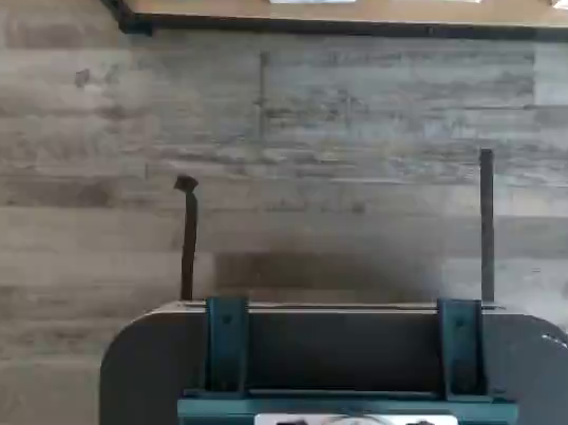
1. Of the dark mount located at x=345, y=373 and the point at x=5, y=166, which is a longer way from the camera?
point at x=5, y=166
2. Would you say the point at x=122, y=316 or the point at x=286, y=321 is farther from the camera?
point at x=122, y=316
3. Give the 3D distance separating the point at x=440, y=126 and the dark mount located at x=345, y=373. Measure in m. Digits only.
0.520
